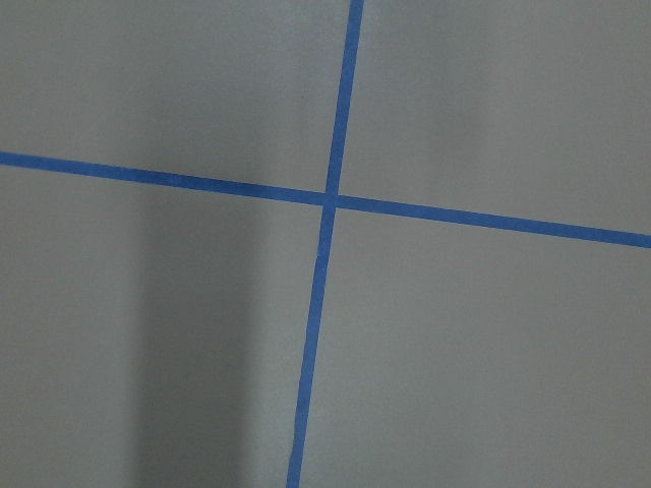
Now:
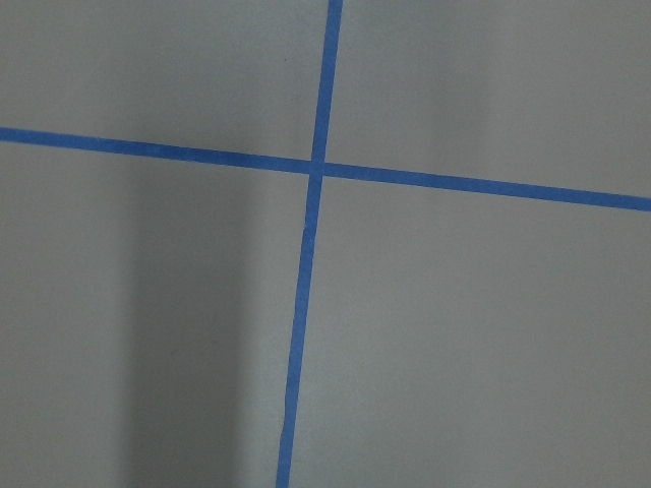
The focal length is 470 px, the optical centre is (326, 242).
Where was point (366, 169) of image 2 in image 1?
[377, 202]
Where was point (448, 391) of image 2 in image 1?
[450, 414]
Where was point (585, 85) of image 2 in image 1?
[583, 127]
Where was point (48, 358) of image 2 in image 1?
[66, 377]
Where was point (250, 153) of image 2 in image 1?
[267, 184]
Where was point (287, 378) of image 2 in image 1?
[297, 400]
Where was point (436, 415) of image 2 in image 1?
[439, 437]
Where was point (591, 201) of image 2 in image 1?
[588, 236]
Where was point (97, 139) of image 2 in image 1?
[120, 168]
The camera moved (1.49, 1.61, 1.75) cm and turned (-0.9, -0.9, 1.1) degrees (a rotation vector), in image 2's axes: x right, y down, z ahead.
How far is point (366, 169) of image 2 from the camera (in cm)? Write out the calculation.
Same point in image 1: (377, 202)
Lens distortion: small
With the camera's turn undone = (377, 202) rotated by (0.9, 0.9, -1.1) degrees = (384, 193)
Parallax in y = 193 − 169 = 24 px
Pixels from centre = 193 − 242 = -49 px
Depth = (focal length × move down − pixels from centre × move ahead) / parallax = (470 × 1.61 − (-49) × 1.75) / 24 = (756.7 − (-85.75)) / 24 = 842.45 / 24 = 35.1 cm
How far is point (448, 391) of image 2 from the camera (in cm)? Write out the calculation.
Same point in image 1: (450, 414)
Lens distortion: small
With the camera's turn undone = (450, 414) rotated by (0.9, 0.9, -1.1) degrees = (460, 404)
Parallax in y = 404 − 391 = 13 px
Pixels from centre = 404 − 242 = 162 px
Depth = (focal length × move down − pixels from centre × move ahead) / parallax = (470 × 1.61 − 162 × 1.75) / 13 = (756.7 − 283.5) / 13 = 473.2 / 13 = 36.4 cm
